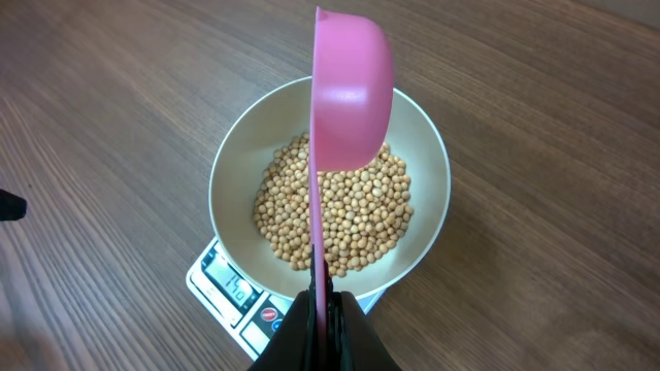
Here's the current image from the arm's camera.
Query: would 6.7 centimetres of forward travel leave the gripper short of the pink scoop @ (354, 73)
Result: No.
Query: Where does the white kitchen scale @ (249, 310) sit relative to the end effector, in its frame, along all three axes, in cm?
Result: 6.9 centimetres to the left, 15.1 centimetres down, 14.9 centimetres forward.
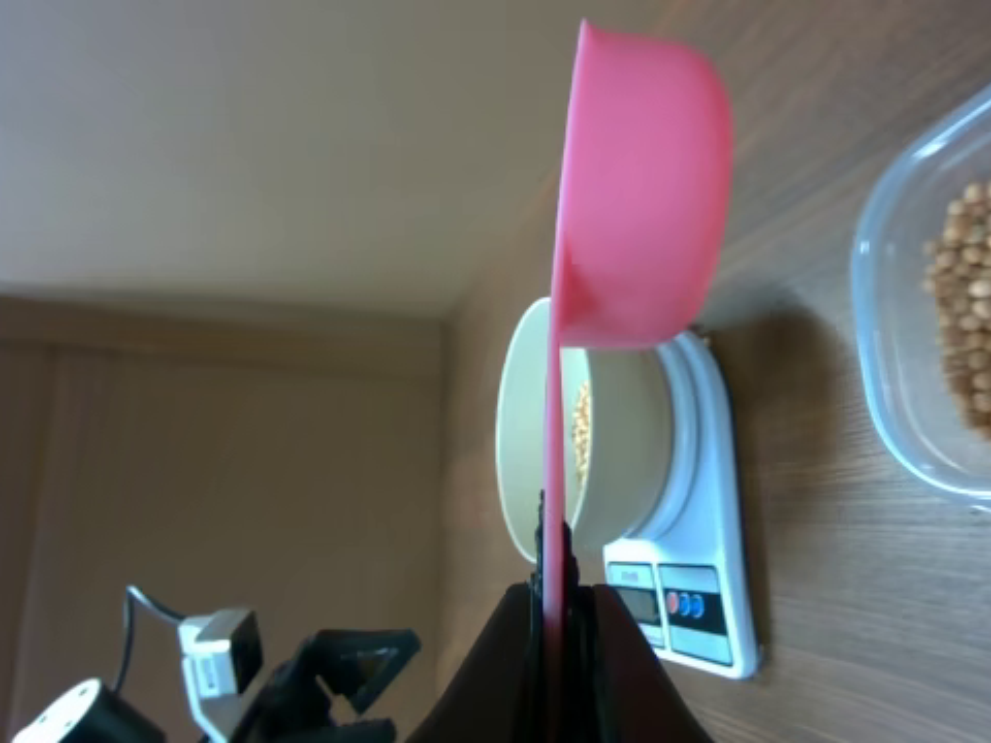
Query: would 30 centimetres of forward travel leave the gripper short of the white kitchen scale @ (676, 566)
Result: No.
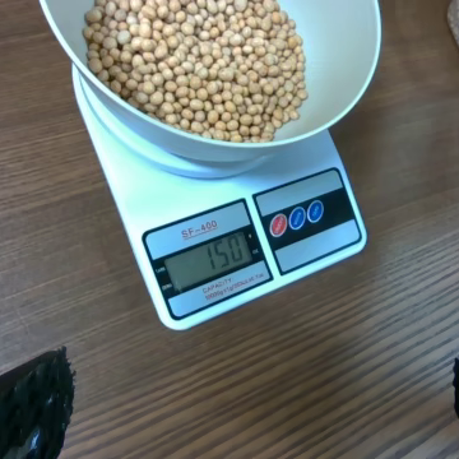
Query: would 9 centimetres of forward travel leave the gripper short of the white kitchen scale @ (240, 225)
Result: Yes.
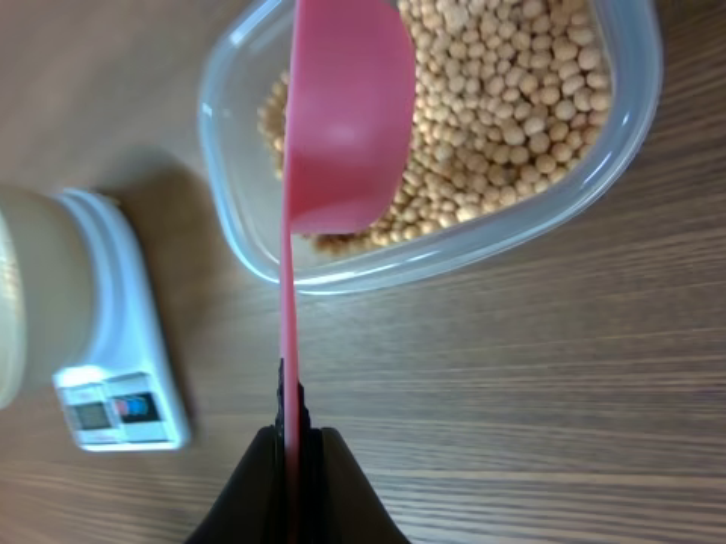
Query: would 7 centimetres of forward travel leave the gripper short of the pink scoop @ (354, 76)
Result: No.
